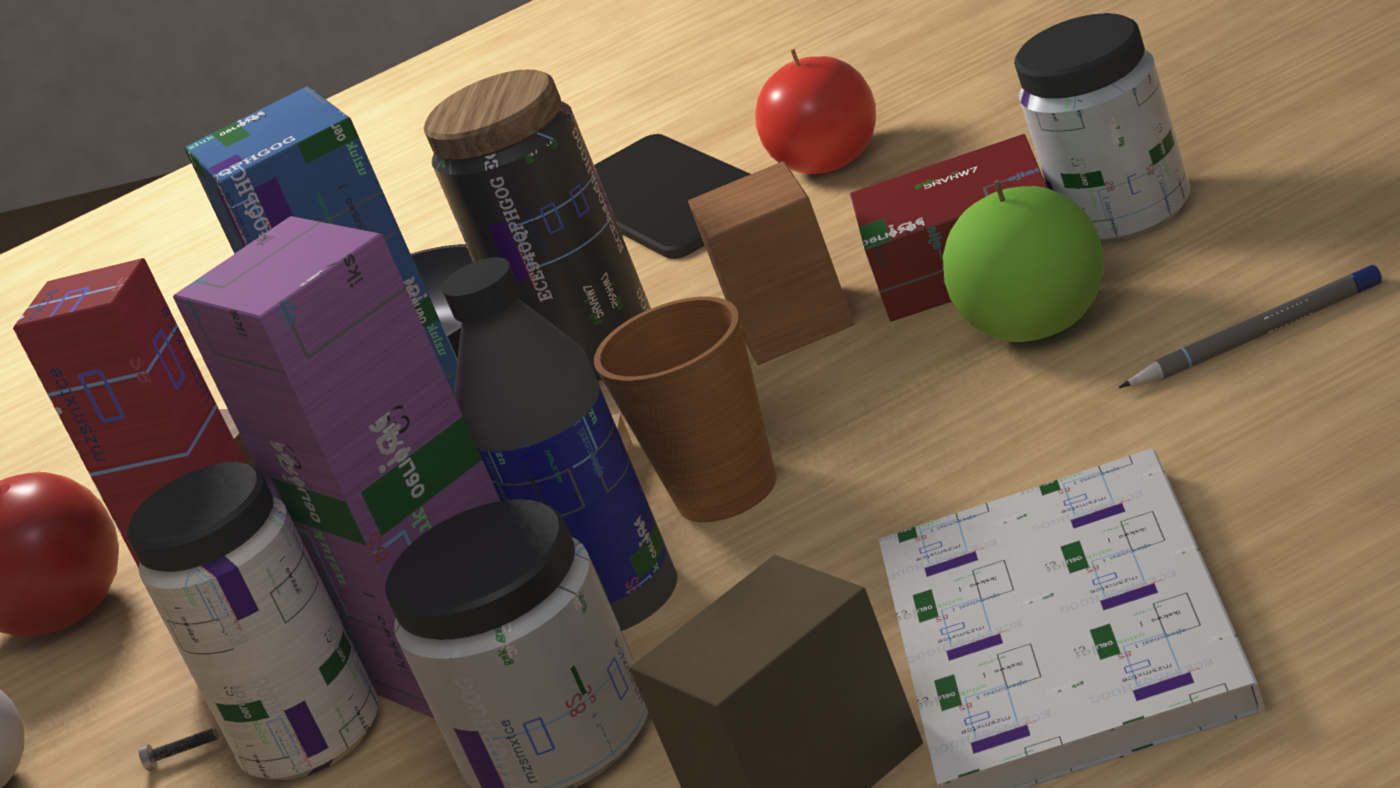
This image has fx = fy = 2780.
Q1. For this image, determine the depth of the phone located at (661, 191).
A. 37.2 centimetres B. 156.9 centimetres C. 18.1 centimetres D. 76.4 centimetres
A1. B. 156.9 centimetres

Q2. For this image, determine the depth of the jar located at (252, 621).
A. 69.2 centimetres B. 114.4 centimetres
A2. B. 114.4 centimetres

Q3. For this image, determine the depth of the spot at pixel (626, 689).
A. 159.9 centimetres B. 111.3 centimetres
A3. B. 111.3 centimetres

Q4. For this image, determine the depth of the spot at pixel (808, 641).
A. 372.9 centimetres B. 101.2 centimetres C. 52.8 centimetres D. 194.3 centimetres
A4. B. 101.2 centimetres

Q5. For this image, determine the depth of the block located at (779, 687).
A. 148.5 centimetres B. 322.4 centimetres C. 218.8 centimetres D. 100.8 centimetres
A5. D. 100.8 centimetres

